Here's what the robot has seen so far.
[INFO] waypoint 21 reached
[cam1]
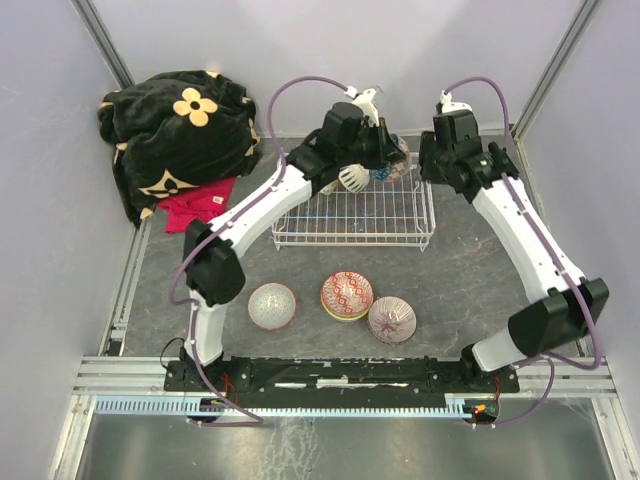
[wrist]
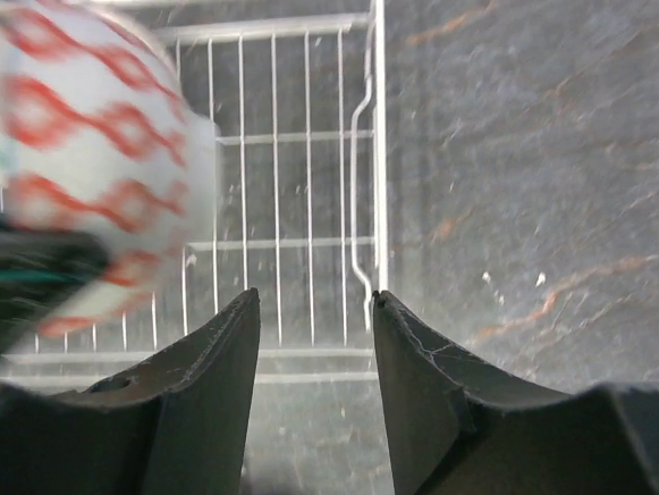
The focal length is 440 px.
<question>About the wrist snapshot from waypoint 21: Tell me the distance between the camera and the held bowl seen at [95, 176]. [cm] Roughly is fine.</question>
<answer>11 centimeters</answer>
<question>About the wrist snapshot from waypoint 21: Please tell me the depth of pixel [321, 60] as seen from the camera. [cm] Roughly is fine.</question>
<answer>40 centimeters</answer>
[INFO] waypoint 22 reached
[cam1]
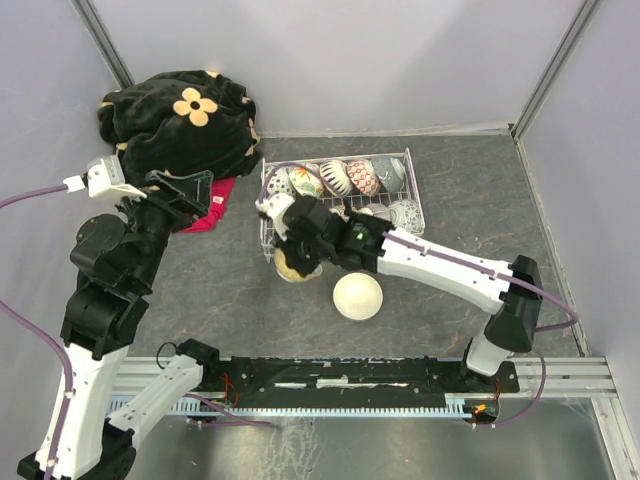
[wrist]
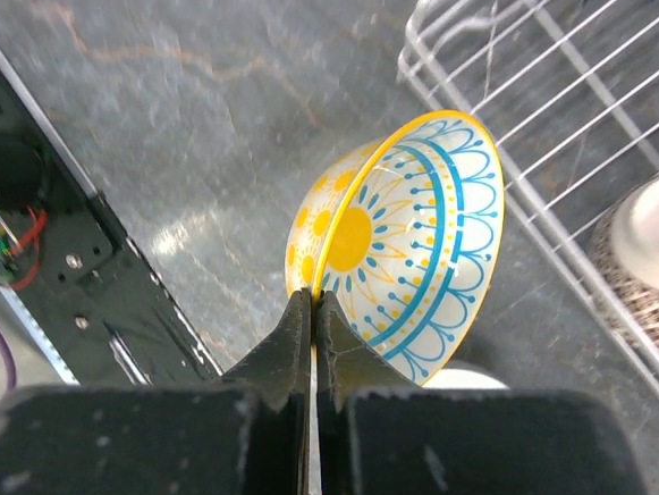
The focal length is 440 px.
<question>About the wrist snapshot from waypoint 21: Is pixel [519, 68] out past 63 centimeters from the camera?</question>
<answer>no</answer>
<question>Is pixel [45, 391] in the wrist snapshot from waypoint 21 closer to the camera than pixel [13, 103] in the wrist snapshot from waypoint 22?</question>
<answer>no</answer>
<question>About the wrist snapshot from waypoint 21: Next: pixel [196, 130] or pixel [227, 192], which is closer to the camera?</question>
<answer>pixel [196, 130]</answer>
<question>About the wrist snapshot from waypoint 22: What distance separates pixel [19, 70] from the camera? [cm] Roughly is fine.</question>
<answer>36 centimeters</answer>
